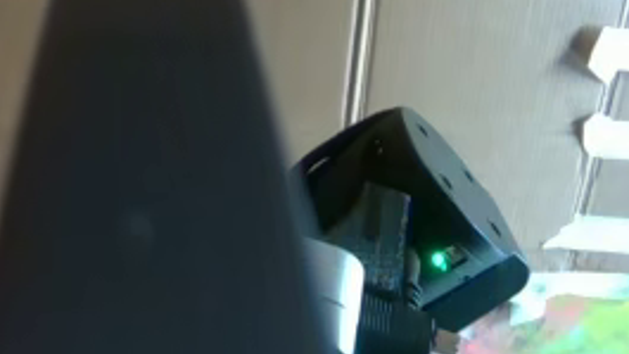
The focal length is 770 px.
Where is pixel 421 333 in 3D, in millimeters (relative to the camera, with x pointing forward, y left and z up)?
(167, -20, -32)

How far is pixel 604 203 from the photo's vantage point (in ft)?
3.660

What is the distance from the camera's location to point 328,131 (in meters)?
0.981

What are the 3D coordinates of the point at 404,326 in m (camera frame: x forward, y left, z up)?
(0.164, -0.017, -0.030)

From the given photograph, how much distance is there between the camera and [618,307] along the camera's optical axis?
120.1 cm

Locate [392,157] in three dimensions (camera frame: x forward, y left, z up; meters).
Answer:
(0.248, -0.022, 0.006)

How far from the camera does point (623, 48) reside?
101.9 centimetres

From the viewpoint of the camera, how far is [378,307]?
0.162 m

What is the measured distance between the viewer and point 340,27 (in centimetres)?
92.5

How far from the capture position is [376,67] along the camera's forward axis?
95.8cm

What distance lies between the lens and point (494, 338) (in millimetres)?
1183

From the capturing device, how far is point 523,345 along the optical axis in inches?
47.15

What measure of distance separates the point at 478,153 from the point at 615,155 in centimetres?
18.2

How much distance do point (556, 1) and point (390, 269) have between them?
2.873 feet

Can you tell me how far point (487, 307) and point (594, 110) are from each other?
83.5cm
